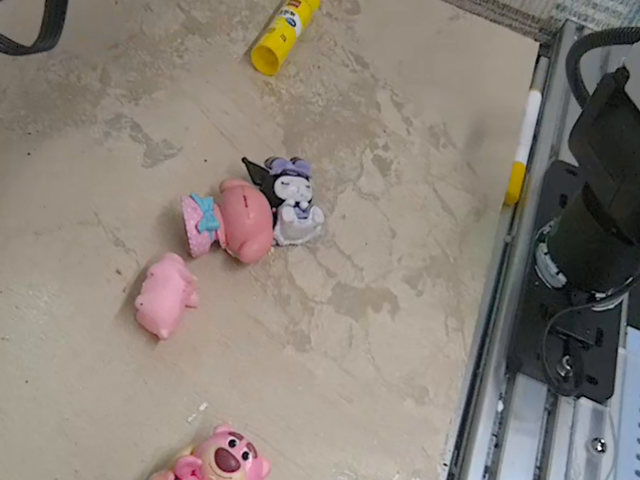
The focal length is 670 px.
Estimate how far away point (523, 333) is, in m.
0.452
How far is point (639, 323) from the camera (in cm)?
48.2
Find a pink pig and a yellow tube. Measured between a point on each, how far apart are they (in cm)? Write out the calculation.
Pink pig: at (164, 293), depth ≈ 38.8 cm
Yellow tube: at (278, 40), depth ≈ 53.1 cm
Offset in the image plane ≈ 20.2 cm
Depth offset = 53.1 − 38.8 = 14.3 cm
Straight-line distance = √(offset in the image plane² + depth offset²) = √(20.2² + 14.3²) = 24.7 cm
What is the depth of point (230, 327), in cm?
41.7
